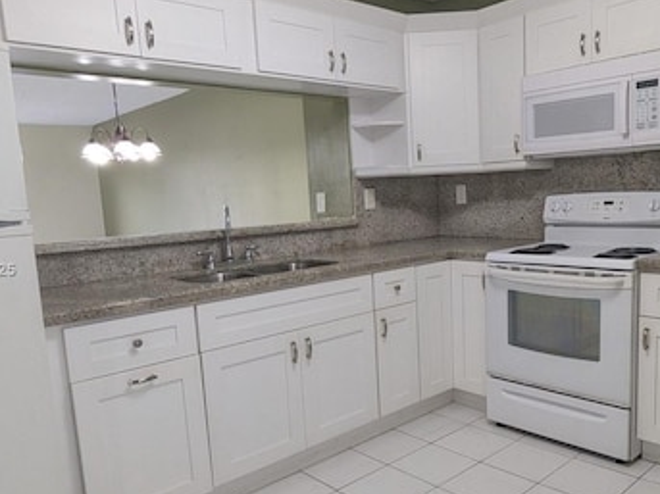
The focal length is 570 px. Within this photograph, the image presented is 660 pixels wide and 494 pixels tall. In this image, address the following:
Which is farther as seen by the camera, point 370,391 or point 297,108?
point 297,108

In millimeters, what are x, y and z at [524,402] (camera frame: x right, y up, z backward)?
(948, -758, -2658)

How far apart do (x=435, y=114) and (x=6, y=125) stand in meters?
2.18

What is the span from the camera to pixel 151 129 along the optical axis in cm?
272

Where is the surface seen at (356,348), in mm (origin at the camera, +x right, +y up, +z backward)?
(137, -486, -2684)

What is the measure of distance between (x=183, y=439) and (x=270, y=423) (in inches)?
15.1

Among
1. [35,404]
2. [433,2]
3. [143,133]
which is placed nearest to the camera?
[35,404]

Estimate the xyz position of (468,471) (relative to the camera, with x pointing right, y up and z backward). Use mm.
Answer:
(612, -987, -2409)

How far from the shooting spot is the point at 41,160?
95.9 inches

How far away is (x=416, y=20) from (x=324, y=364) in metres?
1.96

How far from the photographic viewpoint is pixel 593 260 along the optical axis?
232 cm

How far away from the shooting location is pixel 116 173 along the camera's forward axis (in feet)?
8.59

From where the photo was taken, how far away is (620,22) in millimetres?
2515

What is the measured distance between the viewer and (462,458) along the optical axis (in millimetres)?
2534

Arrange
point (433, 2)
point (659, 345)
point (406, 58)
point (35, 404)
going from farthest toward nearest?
point (433, 2)
point (406, 58)
point (659, 345)
point (35, 404)

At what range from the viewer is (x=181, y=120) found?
9.21 ft

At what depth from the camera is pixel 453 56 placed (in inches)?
125

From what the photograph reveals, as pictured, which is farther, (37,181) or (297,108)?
(297,108)

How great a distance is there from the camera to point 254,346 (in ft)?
7.67

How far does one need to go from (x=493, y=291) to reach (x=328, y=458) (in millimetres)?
1130

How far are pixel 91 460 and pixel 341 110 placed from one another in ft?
7.32

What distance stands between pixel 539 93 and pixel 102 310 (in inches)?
87.4
